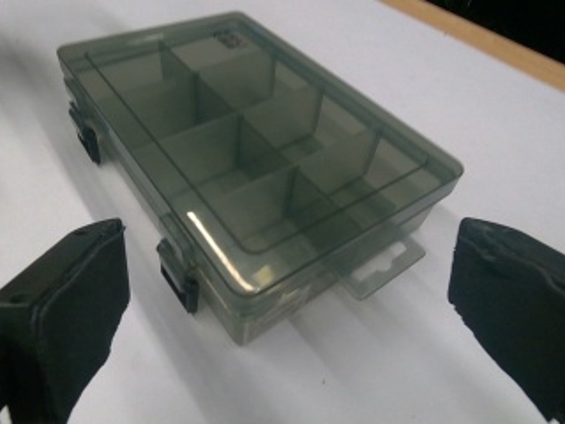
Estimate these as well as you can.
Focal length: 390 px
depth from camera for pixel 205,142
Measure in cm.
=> approx. 20.4 cm
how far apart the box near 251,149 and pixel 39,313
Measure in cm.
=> approx. 16.9 cm
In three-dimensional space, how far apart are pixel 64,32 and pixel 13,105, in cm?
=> approx. 11.1 cm
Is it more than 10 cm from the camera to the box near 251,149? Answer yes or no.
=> yes
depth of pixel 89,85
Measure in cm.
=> approx. 19.8 cm
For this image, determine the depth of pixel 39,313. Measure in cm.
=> approx. 5.6 cm
